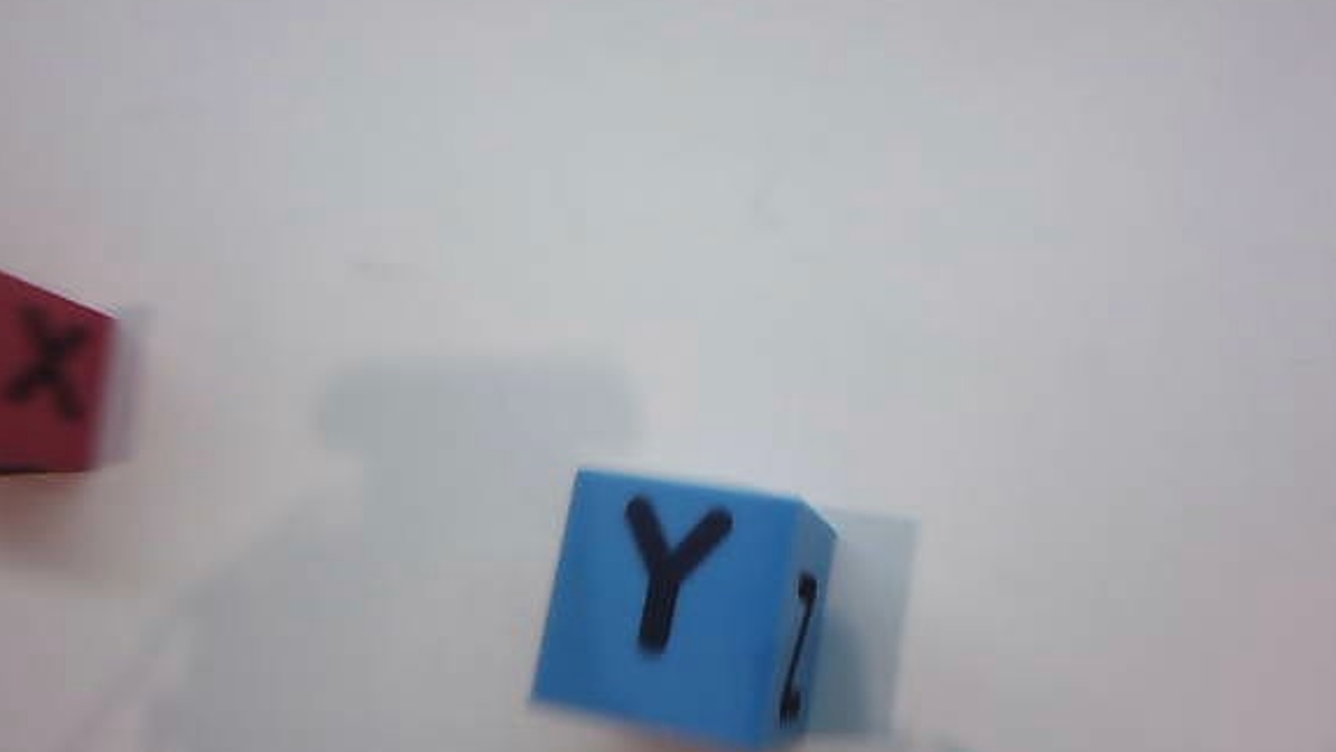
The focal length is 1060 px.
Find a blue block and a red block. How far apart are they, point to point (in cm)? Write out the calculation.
Blue block: at (685, 604), depth ≈ 21.6 cm
Red block: at (10, 369), depth ≈ 30.8 cm
Offset in the image plane ≈ 20.3 cm
Depth offset = 30.8 - 21.6 = 9.2 cm
Straight-line distance = √(offset in the image plane² + depth offset²) = √(20.3² + 9.2²) = 22.3 cm
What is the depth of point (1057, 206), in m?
0.271
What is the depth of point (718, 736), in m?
0.207
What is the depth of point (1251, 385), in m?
0.247
